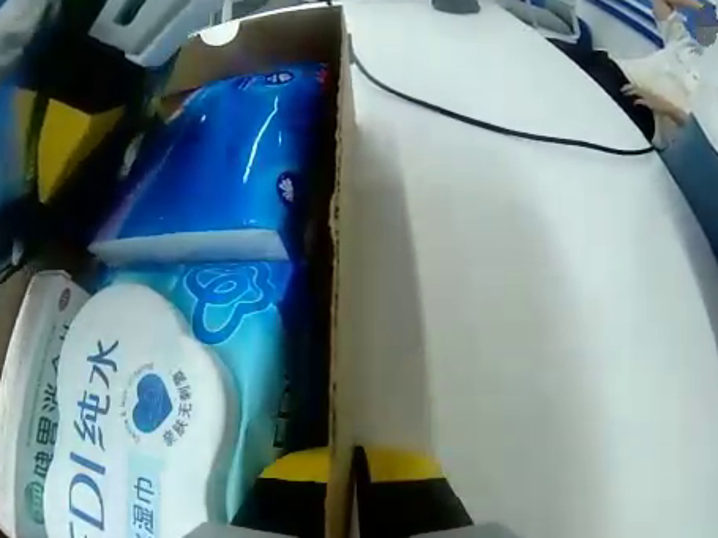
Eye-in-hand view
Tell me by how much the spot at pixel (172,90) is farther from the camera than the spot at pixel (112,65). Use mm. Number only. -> 107
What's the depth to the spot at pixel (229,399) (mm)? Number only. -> 74
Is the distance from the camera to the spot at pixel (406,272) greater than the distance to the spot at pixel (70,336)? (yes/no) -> Yes
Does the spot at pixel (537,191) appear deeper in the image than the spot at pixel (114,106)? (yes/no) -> Yes
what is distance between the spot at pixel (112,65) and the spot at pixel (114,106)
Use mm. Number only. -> 14
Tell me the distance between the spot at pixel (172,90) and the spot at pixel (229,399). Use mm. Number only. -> 204
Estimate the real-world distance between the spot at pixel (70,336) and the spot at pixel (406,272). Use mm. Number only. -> 146
